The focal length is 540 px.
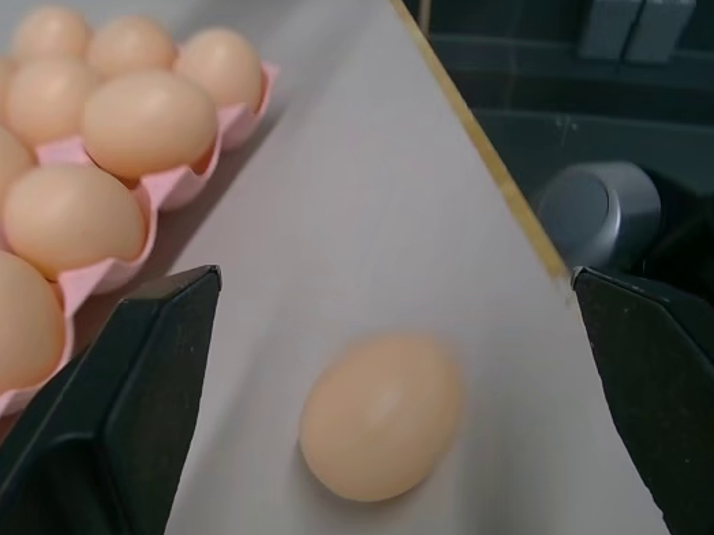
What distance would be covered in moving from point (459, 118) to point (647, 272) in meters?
0.196

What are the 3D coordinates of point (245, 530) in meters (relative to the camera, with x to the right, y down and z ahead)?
(-0.029, 0.069, 0.139)

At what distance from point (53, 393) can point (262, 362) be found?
0.359ft

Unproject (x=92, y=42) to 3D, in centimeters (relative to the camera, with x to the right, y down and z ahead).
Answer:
(-11.8, -10.0, 23.2)

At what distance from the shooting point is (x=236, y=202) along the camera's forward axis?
8.78 inches

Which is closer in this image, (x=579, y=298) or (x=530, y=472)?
(x=579, y=298)

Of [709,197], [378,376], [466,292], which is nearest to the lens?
[378,376]

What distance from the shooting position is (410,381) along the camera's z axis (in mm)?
133

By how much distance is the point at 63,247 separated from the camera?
0.157 meters

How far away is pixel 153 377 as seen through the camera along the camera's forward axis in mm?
69

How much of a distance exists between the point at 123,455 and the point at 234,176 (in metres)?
0.184

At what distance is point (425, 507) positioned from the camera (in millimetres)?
142

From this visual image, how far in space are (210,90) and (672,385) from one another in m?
0.196

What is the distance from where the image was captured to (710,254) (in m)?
0.312

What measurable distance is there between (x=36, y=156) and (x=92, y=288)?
0.232 feet

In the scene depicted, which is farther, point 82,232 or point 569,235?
point 569,235

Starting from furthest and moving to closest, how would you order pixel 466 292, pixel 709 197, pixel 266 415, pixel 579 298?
pixel 709 197
pixel 466 292
pixel 266 415
pixel 579 298

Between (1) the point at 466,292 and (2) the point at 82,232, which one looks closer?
(2) the point at 82,232

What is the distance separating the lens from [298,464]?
0.150 meters

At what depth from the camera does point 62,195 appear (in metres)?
0.159

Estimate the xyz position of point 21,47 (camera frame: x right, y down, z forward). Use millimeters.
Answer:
(-154, -101, 237)

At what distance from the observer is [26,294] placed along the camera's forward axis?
0.147 m
